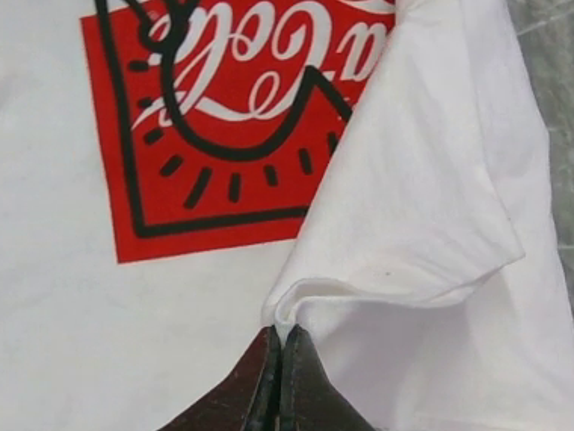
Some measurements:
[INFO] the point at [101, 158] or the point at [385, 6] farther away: the point at [385, 6]
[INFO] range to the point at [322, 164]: 338 millimetres
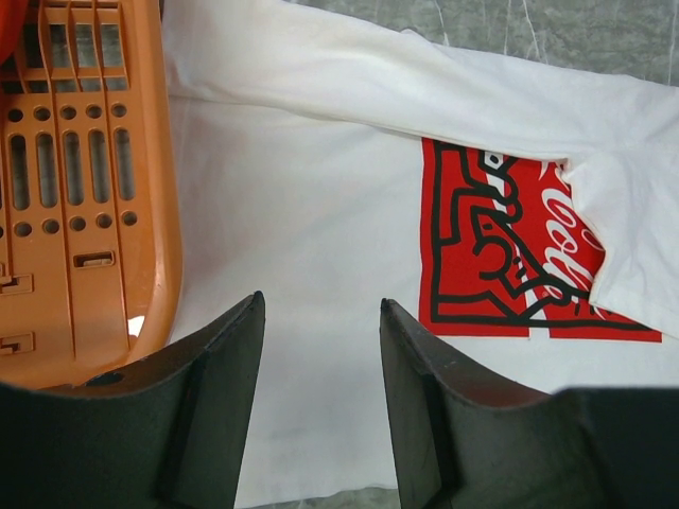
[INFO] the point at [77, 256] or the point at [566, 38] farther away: the point at [566, 38]
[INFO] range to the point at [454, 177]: 361 millimetres
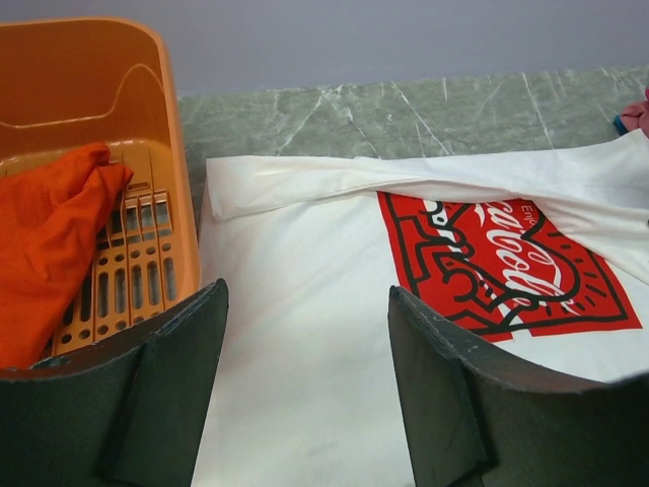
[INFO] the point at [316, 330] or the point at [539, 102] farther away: the point at [539, 102]
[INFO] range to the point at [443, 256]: 453 millimetres
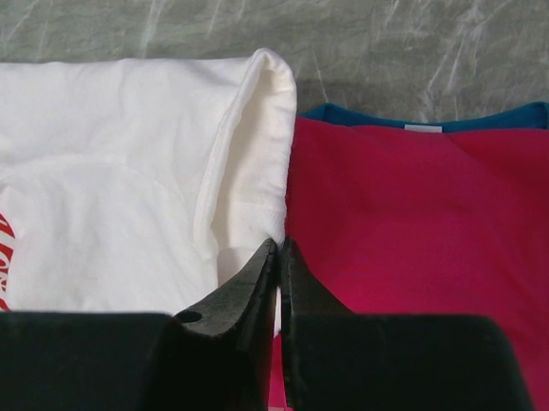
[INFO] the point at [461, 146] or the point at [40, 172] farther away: the point at [40, 172]
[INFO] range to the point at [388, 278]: 210 millimetres
